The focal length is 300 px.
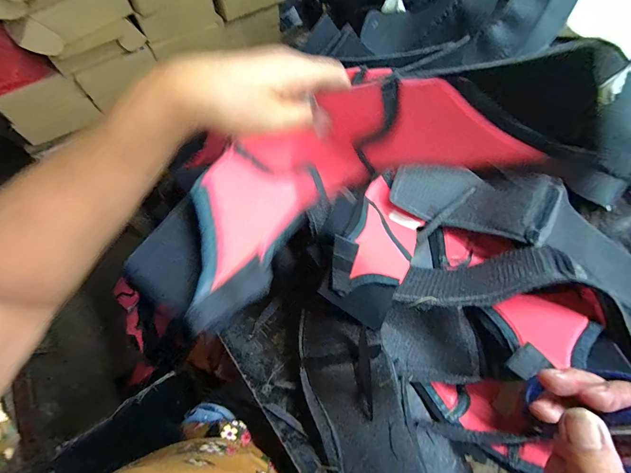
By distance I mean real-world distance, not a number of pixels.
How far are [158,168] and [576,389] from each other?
12.15 inches

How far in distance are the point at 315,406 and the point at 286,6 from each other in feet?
3.909

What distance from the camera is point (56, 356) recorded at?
1.075 meters

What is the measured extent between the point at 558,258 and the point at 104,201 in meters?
0.404

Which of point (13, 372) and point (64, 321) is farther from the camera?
point (64, 321)

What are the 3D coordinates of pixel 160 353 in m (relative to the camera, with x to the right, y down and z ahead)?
(-0.524, 0.395, 1.003)

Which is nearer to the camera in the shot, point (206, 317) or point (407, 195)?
point (206, 317)

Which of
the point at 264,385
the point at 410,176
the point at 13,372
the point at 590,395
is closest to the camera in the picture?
the point at 590,395

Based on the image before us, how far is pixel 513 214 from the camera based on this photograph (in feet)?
1.219

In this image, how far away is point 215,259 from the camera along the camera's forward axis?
222 millimetres

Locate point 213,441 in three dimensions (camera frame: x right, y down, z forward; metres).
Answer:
(-0.114, 0.230, 0.331)

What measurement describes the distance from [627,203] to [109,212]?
670 mm

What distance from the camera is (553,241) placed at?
1.160 ft

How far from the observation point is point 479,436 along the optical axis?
31.1 centimetres

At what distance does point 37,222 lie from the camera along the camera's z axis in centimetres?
20.0

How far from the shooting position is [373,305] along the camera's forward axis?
1.071 ft

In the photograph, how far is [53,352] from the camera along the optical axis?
1.073 m

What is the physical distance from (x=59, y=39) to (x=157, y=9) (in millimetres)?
249

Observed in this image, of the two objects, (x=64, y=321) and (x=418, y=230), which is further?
(x=64, y=321)

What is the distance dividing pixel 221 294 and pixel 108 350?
119.8 cm

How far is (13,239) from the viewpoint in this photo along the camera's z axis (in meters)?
0.198

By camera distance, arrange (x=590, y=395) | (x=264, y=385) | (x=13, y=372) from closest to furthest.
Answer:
1. (x=590, y=395)
2. (x=13, y=372)
3. (x=264, y=385)

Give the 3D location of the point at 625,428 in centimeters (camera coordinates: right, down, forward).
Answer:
(17.1, 10.6, 16.4)
